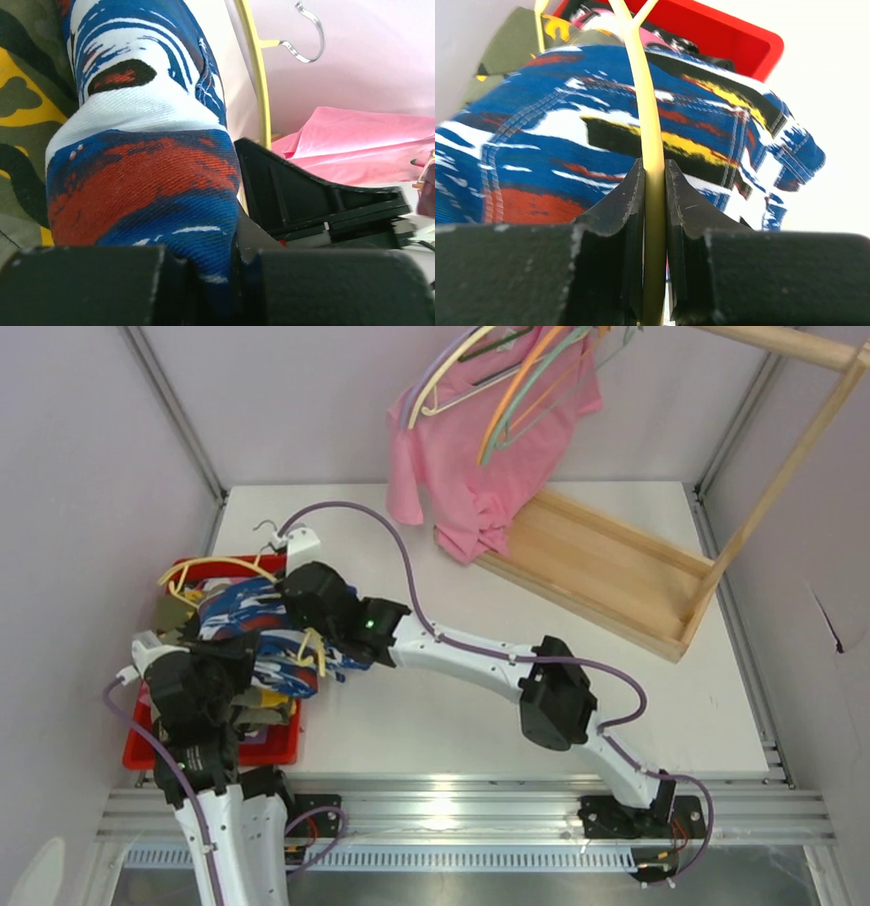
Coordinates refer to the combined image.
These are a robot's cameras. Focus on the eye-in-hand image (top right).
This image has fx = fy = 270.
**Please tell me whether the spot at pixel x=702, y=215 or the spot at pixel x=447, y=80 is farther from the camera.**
The spot at pixel x=447, y=80 is the more distant one.

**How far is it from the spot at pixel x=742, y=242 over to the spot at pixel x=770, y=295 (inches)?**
About 0.3 inches.

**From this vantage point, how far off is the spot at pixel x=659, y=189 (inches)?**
Somewhere near 5.1 inches.

